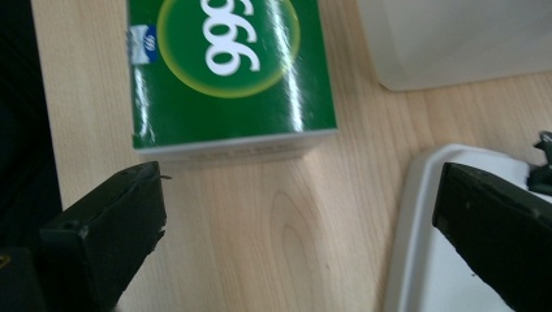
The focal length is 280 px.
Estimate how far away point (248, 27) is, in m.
0.111
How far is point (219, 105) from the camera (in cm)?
10.7
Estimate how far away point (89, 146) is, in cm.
17.1
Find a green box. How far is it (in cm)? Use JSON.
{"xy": [232, 91], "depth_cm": 10.8}
